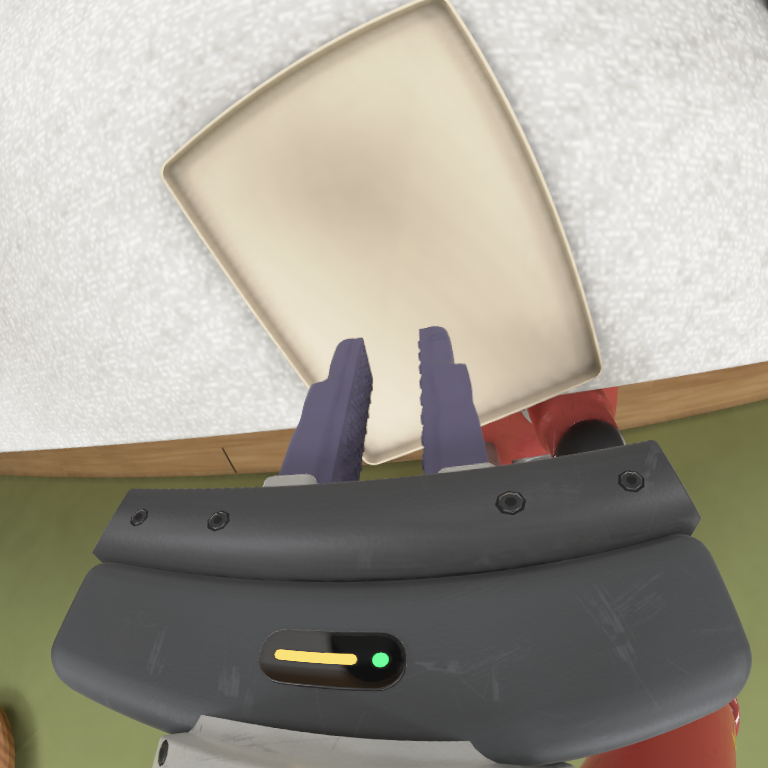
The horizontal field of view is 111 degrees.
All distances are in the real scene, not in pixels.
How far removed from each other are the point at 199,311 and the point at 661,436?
153.5cm

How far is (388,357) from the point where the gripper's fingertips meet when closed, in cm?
15.5

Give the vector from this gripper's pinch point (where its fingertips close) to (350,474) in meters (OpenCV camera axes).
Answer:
(-0.013, 0.035, -0.048)

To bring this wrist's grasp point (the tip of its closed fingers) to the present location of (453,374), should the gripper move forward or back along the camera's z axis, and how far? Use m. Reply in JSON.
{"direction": "back", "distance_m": 0.039}

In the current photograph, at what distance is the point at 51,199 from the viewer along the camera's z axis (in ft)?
0.781

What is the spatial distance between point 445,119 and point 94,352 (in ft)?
1.224

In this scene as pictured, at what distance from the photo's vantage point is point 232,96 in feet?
0.675

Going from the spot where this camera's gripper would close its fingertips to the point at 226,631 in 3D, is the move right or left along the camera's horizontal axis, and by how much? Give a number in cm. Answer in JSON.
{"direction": "left", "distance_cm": 2.6}

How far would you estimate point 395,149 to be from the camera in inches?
8.75

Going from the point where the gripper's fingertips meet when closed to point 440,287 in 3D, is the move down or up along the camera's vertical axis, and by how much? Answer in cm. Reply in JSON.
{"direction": "up", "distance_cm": 5.7}

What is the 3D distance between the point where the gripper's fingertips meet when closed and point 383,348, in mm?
151

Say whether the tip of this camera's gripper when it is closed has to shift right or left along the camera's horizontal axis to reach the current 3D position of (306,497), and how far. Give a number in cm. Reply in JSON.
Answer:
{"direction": "left", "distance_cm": 1.8}

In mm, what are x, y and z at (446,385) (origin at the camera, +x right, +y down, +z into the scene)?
(17, 0, 109)

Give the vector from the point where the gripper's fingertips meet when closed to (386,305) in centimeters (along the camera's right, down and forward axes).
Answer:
(-0.3, -4.6, 13.1)

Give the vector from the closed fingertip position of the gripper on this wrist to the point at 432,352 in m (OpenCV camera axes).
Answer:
(0.011, 0.001, -0.025)

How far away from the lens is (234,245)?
0.859ft

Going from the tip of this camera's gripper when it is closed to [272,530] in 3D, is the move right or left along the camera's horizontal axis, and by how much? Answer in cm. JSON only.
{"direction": "left", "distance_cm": 2.3}

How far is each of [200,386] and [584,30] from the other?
0.420 meters

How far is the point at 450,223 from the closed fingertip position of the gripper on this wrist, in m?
0.141

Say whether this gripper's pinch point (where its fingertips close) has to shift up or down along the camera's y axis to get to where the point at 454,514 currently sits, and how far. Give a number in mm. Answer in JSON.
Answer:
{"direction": "down", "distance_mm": 31}
